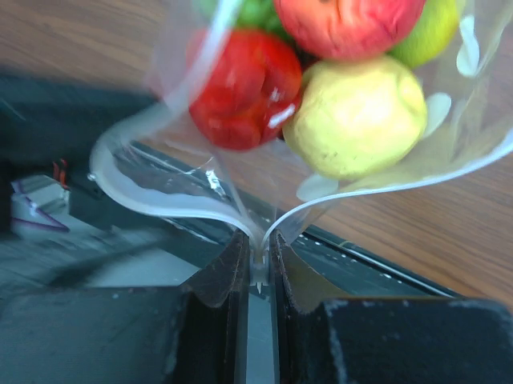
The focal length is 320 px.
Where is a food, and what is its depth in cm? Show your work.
Pixel: (348, 30)
Opposite edges: (285, 30), (411, 30)
Span in the image = 411 - 285 = 126 px
Physical span ~ 6.2 cm
Depth = focal length * physical span / span in the image = 320 * 6.2 / 126 = 15.7 cm
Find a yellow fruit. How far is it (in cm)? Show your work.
Pixel: (361, 118)
Opposite edges: (286, 125), (426, 112)
Span in the image = sqrt((426 - 286)**2 + (125 - 112)**2) = 141 px
Physical span ~ 7.5 cm
Depth = focal length * physical span / span in the image = 320 * 7.5 / 141 = 17.0 cm
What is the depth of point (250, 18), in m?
0.176
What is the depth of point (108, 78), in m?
0.361
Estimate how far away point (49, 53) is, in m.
0.365
